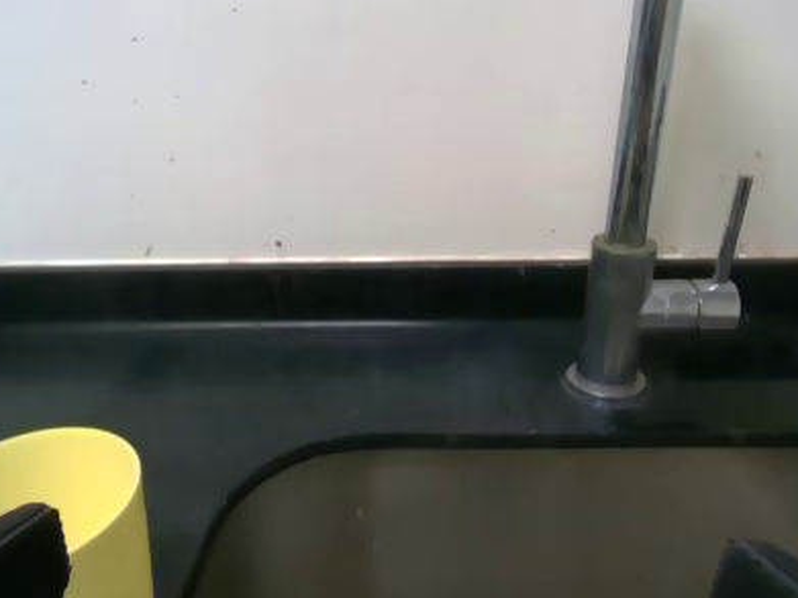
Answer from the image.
In the camera view, does sliding the faucet toward the yellow cup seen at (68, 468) mean moving it right or left?
Left

Which side of the yellow cup is the faucet not on, right or left?
Left

With pixel rows counted downward from the top edge, which has the larger row number, the yellow cup or the faucet?
The yellow cup

